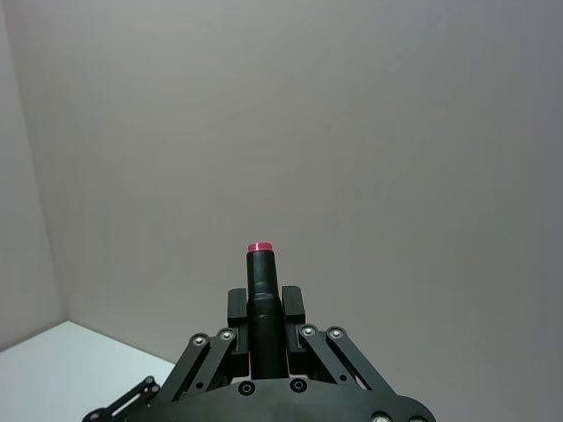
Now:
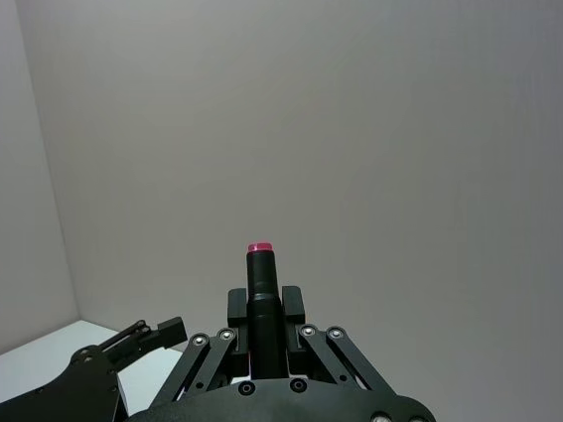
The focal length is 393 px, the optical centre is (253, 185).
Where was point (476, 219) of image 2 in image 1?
[482, 275]
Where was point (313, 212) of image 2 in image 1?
[316, 248]
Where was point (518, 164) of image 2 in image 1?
[530, 228]
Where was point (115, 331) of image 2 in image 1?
[104, 334]
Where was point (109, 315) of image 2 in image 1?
[97, 317]
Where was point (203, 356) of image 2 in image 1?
on the gripper
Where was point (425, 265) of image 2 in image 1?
[427, 312]
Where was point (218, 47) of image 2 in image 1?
[223, 69]
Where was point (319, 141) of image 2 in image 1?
[326, 179]
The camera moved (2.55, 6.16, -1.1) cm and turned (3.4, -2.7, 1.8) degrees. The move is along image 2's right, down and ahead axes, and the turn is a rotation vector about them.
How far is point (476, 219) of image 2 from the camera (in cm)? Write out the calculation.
Match in image 1: (482, 275)
Lens distortion: small
Without the rotation = (482, 275) rotated by (-3.4, 2.7, -1.8) degrees = (515, 295)
Shift in y = 295 - 219 = 76 px
Pixels from centre = 295 - 185 = 110 px
Depth = (focal length × move down - pixels from centre × move ahead) / shift = (393 × 6.16 - 110 × (-1.1)) / 76 = (2420.88 - (-121)) / 76 = 2541.88 / 76 = 33.4 cm
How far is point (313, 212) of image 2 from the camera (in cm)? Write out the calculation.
Match in image 1: (316, 248)
Lens distortion: small
Without the rotation = (316, 248) rotated by (-3.4, 2.7, -1.8) degrees = (338, 270)
Shift in y = 270 - 212 = 58 px
Pixels from centre = 270 - 185 = 85 px
Depth = (focal length × move down - pixels from centre × move ahead) / shift = (393 × 6.16 - 85 × (-1.1)) / 58 = (2420.88 - (-93.5)) / 58 = 2514.38 / 58 = 43.4 cm
